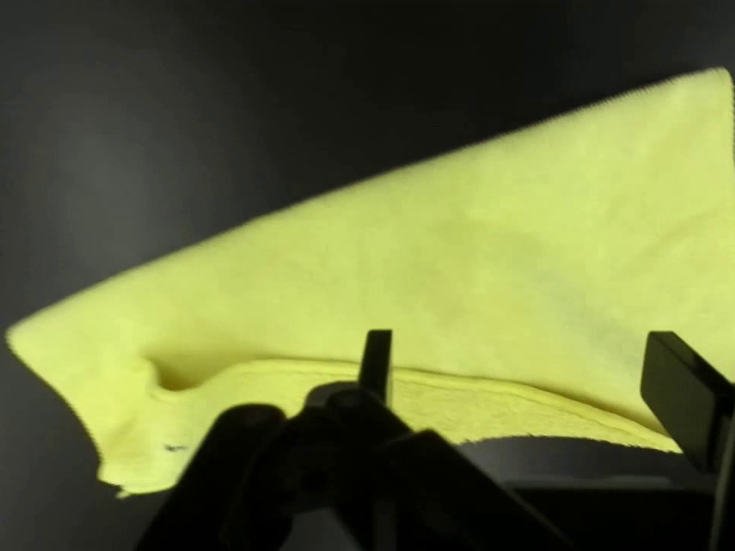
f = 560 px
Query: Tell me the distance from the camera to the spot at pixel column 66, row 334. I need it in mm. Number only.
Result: 316
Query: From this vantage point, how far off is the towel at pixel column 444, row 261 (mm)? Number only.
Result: 261
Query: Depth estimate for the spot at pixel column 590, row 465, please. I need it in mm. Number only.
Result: 292
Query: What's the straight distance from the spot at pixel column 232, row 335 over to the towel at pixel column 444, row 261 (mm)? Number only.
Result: 115
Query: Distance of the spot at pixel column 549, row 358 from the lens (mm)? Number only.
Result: 262
